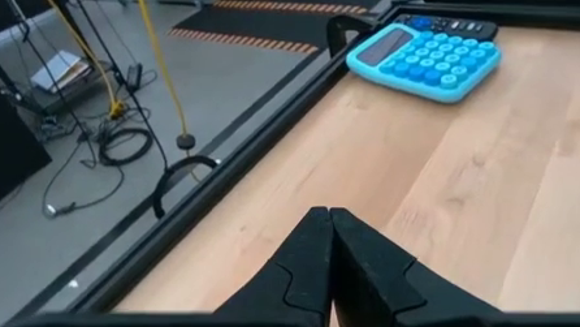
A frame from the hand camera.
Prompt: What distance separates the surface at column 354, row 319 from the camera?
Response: 8.3 cm

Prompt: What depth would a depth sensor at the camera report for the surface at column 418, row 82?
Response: 45.8 cm

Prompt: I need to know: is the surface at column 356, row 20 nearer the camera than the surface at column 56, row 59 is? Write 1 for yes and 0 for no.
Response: 1

